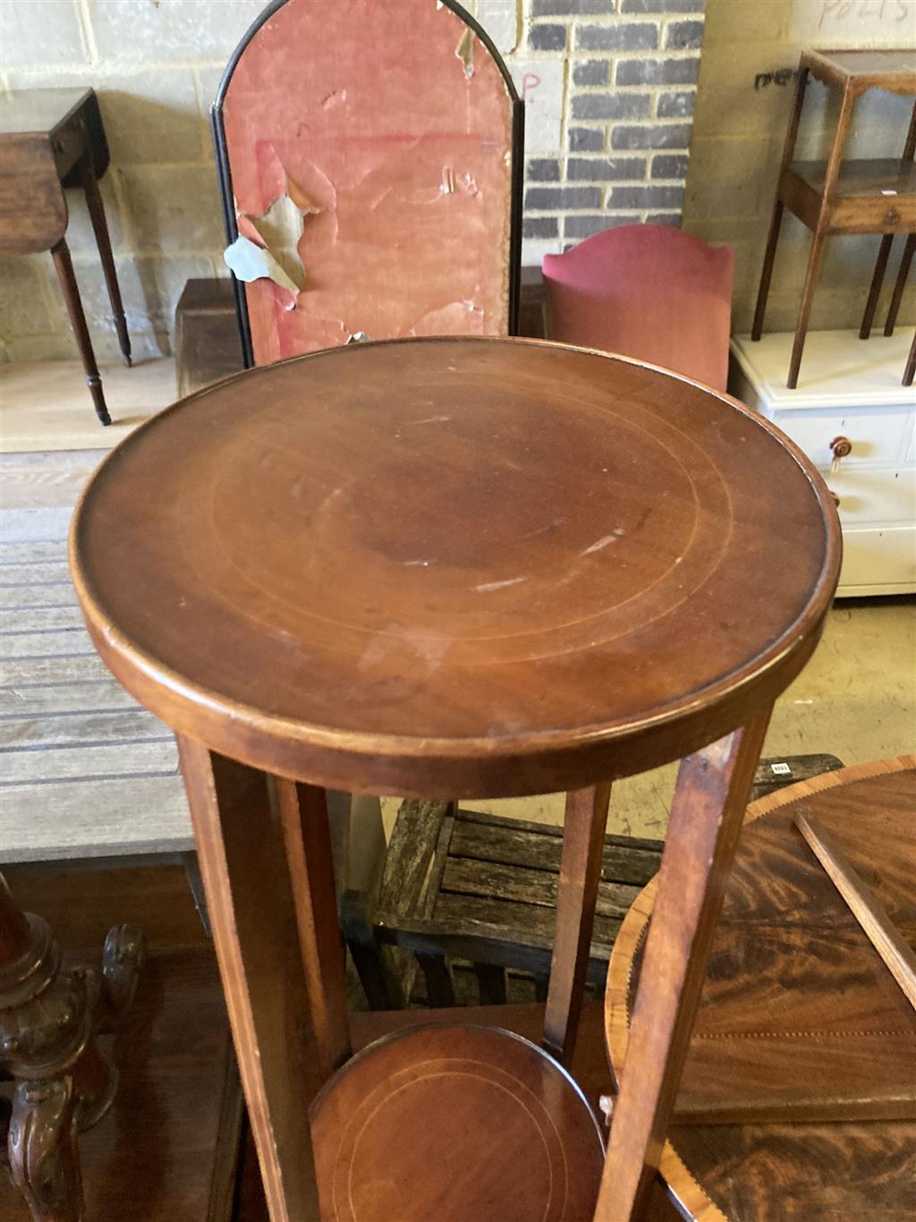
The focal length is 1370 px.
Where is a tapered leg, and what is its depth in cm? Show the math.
Position in the image: (819, 233)
Endpoints: (791, 387), (849, 87)
Span in the image = √((849 - 791)² + (387 - 87)²) = 306 px
Actual span ≈ 63.6 cm
Distance = focal length × actual span / span in the image = 1370 × 63.6 / 306 = 284.7 cm
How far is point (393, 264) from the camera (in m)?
2.45
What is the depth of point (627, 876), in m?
2.38
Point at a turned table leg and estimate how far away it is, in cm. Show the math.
Position in the image: (80, 327)
Endpoints: (59, 242), (106, 423)
Span in the image = √((106 - 59)² + (423 - 242)²) = 187 px
Actual span ≈ 37.5 cm
Distance = focal length × actual span / span in the image = 1370 × 37.5 / 187 = 274.7 cm
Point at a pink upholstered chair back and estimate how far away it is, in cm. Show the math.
Position in the image: (646, 298)
Endpoints: (544, 269), (729, 323)
Span in the image = √((729 - 544)² + (323 - 269)²) = 193 px
Actual span ≈ 41.4 cm
Distance = focal length × actual span / span in the image = 1370 × 41.4 / 193 = 293.9 cm
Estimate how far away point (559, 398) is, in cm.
160.4
